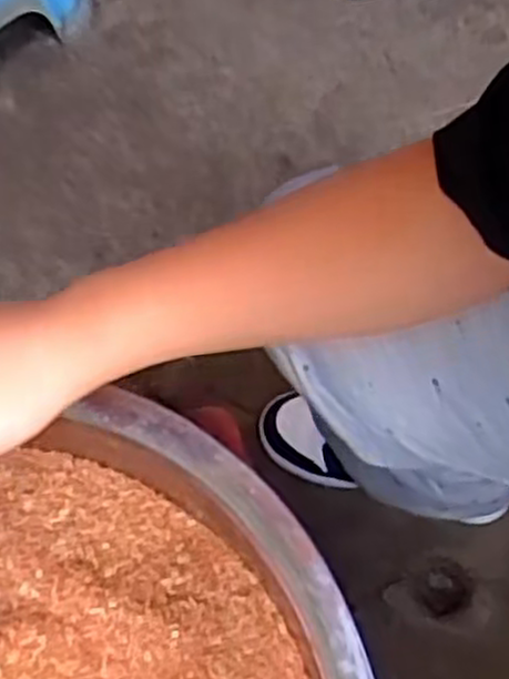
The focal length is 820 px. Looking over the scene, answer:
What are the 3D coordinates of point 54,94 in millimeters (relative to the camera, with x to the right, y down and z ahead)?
(-251, -312, 1033)

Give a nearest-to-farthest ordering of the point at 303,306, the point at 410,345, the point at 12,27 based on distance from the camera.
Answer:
the point at 303,306 → the point at 410,345 → the point at 12,27

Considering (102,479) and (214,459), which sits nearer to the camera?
(214,459)

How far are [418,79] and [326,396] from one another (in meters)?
0.636

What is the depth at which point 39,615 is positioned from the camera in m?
0.441

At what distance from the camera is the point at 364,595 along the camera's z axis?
75.1 cm

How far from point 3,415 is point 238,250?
0.374 ft

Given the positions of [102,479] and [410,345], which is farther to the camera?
[102,479]

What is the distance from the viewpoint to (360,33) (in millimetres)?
1024

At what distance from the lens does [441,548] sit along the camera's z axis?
29.92 inches

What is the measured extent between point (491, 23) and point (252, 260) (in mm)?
800

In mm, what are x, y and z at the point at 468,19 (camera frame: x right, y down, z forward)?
(279, -418, 1006)

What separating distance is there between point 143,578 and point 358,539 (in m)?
0.357

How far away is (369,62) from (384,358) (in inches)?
27.16

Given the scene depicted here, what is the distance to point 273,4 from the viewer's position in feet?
3.363

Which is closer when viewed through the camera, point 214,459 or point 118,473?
point 214,459

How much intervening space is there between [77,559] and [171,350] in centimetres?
16.0

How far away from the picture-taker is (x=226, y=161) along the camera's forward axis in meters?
0.951

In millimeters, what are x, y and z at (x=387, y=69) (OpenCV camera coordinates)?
(169, -343, 995)

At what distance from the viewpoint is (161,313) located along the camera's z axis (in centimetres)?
34.8

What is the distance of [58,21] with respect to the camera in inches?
40.63

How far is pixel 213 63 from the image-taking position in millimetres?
1004

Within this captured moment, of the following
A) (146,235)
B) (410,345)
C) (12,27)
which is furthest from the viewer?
(12,27)
